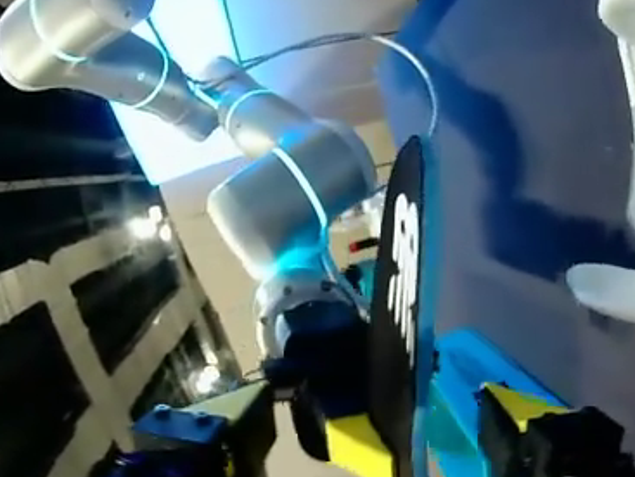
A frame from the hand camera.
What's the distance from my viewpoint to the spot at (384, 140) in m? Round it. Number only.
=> 2.1
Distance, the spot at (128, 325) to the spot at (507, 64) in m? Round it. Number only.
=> 5.4
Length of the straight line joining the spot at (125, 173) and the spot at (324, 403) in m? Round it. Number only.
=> 5.9
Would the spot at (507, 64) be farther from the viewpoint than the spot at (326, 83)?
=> No
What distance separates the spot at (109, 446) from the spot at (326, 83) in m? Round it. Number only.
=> 4.7
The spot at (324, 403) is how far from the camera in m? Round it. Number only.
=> 0.2
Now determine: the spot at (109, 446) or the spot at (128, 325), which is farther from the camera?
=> spot at (128, 325)
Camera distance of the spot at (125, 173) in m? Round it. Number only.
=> 5.1
